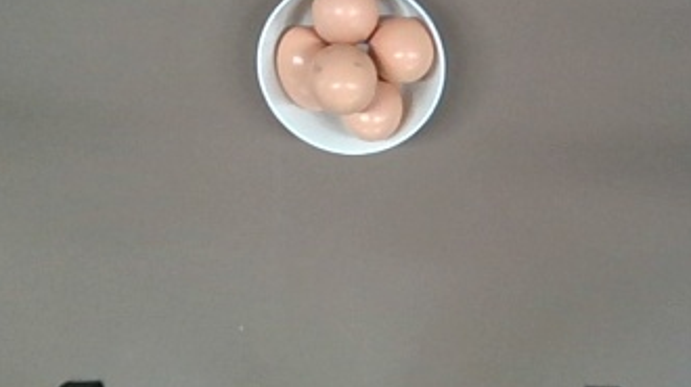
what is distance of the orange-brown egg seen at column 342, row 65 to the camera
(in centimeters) Depth: 48.4 cm.
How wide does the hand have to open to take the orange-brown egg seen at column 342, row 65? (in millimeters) I'd put it at 38 mm.
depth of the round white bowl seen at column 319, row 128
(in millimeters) Close to 543 mm.
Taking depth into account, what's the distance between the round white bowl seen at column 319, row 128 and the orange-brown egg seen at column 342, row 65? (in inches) 2.9 in
